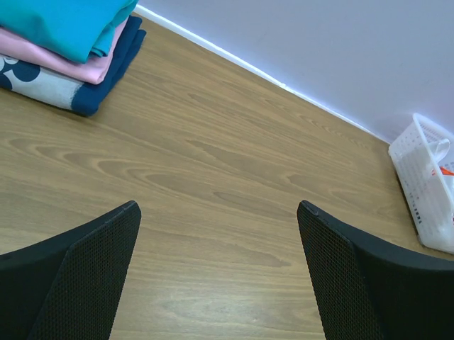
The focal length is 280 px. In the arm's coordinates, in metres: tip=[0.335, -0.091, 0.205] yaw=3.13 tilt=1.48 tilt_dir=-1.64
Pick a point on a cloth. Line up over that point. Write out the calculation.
Cloth: at (74, 28)
Where the gripper would land: (129, 279)
Error right in the image ≈ -0.123 m
Error up in the image ≈ 0.219 m
Image right, in the arm's axes = (cos(yaw), sin(yaw)) = (cos(3.13), sin(3.13)) = (-1.000, 0.012)
Image up, in the arm's axes = (-sin(yaw), cos(yaw)) = (-0.012, -1.000)
Move = error right × image right + error up × image up = -0.123 × (-1.000, 0.012) + 0.219 × (-0.012, -1.000) = (0.120, -0.220) m
New position = tip + move = (0.335, -0.091) + (0.120, -0.220) = (0.455, -0.311) m
Distance to move = √(0.120² + (-0.220)²) = 0.251 m
Lined up before the move (within 0.02 m)? 0.251 ≥ 0.02, so no
